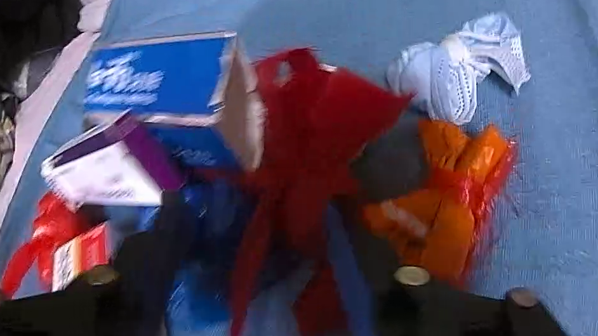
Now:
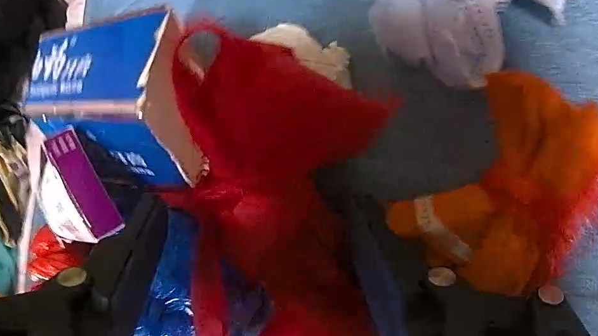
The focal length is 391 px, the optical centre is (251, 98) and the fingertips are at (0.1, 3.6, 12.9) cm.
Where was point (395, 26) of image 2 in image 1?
[408, 79]
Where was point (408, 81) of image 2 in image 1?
[412, 117]
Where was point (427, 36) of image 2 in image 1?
[430, 88]
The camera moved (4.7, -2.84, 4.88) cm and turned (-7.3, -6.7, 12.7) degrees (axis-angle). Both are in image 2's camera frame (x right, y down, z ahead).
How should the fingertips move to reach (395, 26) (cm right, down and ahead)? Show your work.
In image 1: (408, 79)
Lens distortion: too large to triangulate
Depth ≈ 11.7 cm
Right of the camera ≈ 4.6 cm
Down from the camera ≈ -2.3 cm
Offset = (right, down, depth) − fingertips = (4.6, -2.3, 11.7) − (0.1, 3.6, 12.9) = (4.5, -5.9, -1.2) cm
Between the fingers? no
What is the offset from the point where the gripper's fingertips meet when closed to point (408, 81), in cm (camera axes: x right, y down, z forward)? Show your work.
In image 1: (412, 117)
Lens distortion: small
Without the rotation = (412, 117) rotated by (7.3, 6.7, -12.7) degrees = (464, 23)
Shift in y = 23 − 81 = -58 px
Pixels from centre = 23 − 98 = -75 px
Depth = (focal length × move down − pixels from centre × move ahead) / shift = (391 × (-2.84) − (-75) × 4.88) / (-58) = (-1110.44 − (-366)) / (-58) = -744.44 / (-58) = 12.8 cm
Right of the camera ≈ 5.4 cm
Down from the camera ≈ -0.6 cm
Offset = (right, down, depth) − fingertips = (5.4, -0.6, 12.8) − (0.1, 3.6, 12.9) = (5.3, -4.2, -0.1) cm
Between the fingers? no
